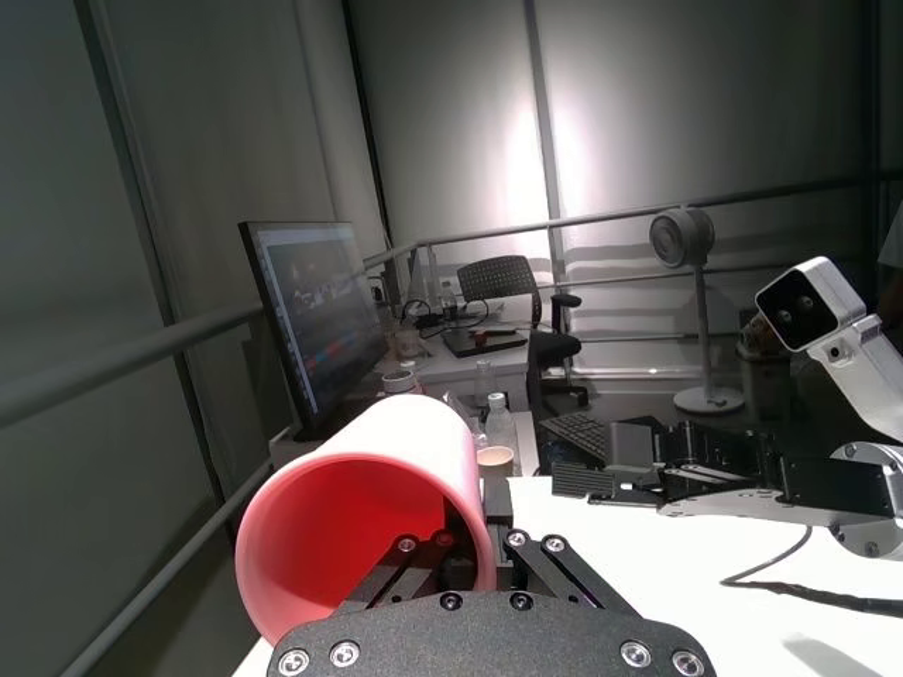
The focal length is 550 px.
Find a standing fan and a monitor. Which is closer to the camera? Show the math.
Standing fan: at (685, 239), depth: about 233.0 cm
Monitor: at (313, 319), depth: about 105.8 cm
Compare the depths: 105.8 < 233.0
Answer: monitor
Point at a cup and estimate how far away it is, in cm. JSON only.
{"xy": [352, 521], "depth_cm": 19.8}
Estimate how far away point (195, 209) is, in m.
1.360
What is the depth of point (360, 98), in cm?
294.3
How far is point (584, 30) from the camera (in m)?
2.591
